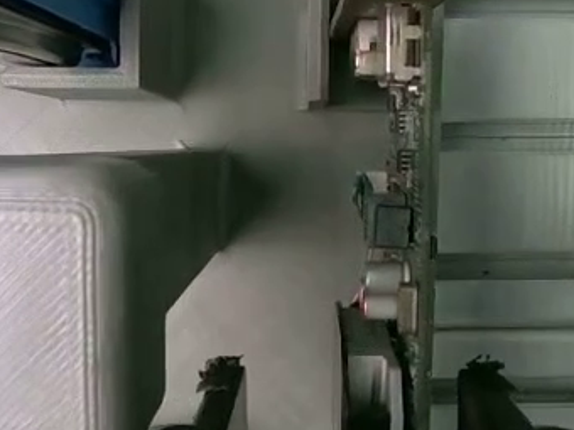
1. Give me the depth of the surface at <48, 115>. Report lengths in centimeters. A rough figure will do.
20 cm.
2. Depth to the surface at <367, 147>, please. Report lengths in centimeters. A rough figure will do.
Around 19 cm.
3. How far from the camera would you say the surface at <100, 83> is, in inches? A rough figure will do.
The depth is 6 in.
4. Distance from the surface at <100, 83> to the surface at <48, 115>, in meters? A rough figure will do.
They're about 0.05 m apart.
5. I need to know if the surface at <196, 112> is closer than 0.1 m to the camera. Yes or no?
No
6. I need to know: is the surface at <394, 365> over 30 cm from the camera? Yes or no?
No
